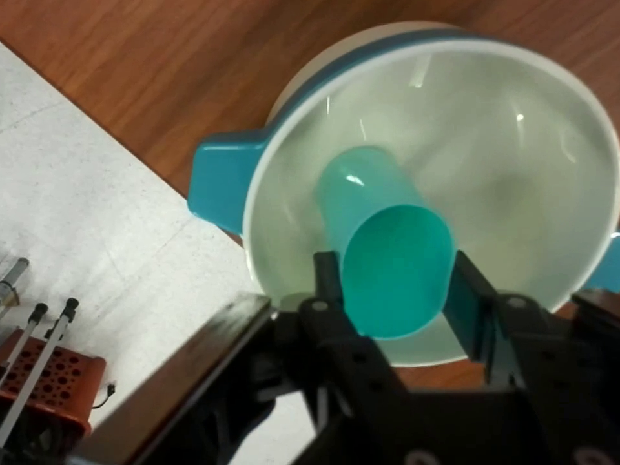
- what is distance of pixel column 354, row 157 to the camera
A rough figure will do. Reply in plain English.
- 20 cm from the camera.
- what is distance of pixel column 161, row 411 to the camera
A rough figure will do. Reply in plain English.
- 9 cm from the camera.
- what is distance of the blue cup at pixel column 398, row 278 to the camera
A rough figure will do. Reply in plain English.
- 18 cm from the camera.
